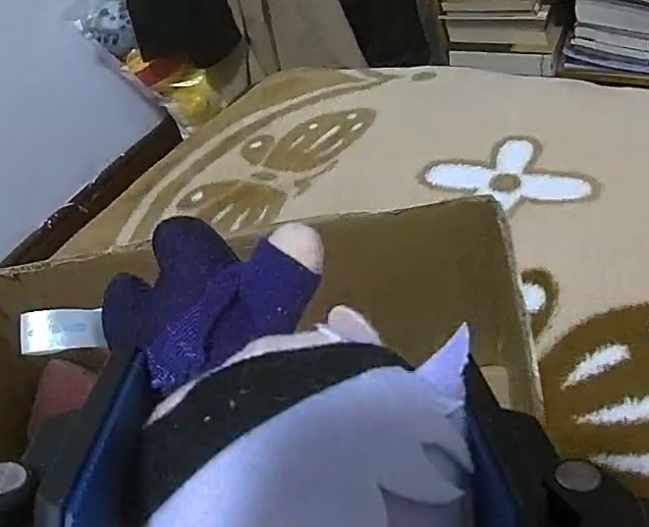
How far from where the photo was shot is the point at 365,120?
0.48 metres

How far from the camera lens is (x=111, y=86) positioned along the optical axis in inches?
47.40

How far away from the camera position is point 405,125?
17.76 inches

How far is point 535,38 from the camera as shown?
98.9 cm

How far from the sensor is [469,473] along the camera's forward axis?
0.09 metres

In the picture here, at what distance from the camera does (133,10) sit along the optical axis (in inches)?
39.65

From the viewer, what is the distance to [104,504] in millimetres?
82

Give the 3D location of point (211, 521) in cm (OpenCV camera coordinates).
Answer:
(-1.5, 3.7, 7.9)

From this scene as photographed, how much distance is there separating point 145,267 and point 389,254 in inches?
3.83

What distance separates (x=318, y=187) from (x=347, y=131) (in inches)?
3.19

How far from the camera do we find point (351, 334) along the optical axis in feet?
0.39

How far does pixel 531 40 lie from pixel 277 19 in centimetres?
48.0

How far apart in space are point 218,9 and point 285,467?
42.40 inches

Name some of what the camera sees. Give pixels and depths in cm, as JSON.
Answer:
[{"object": "box", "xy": [419, 260], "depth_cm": 22.4}]

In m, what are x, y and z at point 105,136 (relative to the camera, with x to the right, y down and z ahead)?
(-0.479, -0.272, 1.243)

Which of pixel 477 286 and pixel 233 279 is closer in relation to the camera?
pixel 233 279

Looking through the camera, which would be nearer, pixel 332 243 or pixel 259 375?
pixel 259 375

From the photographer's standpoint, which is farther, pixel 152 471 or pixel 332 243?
pixel 332 243
